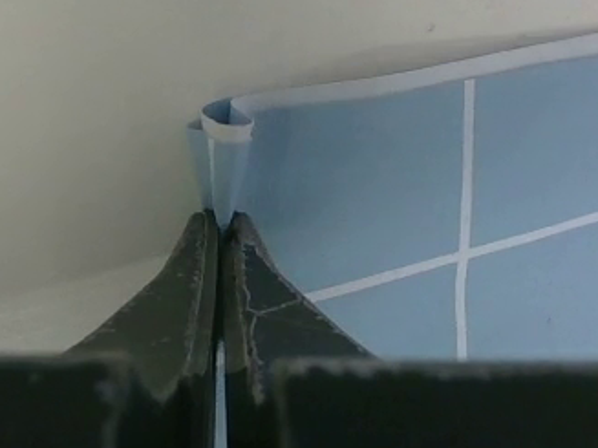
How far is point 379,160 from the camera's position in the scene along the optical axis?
16.0cm

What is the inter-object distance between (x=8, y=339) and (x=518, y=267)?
0.12m

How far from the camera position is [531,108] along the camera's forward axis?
0.17 metres

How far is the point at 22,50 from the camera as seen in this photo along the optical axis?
12.2 centimetres

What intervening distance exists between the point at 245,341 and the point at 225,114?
0.07 metres

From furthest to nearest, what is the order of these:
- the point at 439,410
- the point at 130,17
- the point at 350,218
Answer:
the point at 350,218
the point at 130,17
the point at 439,410

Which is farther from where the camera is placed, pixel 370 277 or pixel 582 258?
pixel 582 258

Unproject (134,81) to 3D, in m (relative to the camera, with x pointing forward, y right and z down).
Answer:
(0.133, -0.032, -0.027)

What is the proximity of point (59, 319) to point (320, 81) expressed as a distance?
72 millimetres

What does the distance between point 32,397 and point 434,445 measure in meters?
0.02

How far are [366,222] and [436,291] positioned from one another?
29 millimetres

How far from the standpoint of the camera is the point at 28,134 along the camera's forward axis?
12.7cm

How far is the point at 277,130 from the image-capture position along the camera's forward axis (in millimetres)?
148

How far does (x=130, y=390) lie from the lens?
0.04m

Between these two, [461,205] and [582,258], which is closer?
[461,205]

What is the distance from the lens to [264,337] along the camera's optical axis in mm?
85

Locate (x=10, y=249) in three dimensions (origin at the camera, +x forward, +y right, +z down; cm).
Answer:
(13.3, -5.5, 0.5)

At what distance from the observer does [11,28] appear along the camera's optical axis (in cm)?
12.0

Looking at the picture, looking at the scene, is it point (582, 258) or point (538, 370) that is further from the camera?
point (582, 258)

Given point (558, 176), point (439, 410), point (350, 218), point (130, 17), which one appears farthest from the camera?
point (558, 176)

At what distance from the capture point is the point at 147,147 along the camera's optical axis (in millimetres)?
138

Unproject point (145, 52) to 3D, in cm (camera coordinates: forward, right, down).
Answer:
(13.2, -2.9, -3.3)
